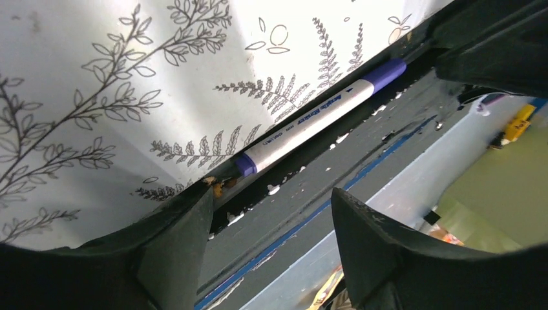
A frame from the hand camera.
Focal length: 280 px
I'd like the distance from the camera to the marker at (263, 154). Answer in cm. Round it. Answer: 14
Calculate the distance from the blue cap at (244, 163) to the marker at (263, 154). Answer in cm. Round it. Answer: 1
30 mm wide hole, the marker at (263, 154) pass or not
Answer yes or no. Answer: Yes
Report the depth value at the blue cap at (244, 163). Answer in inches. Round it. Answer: 6
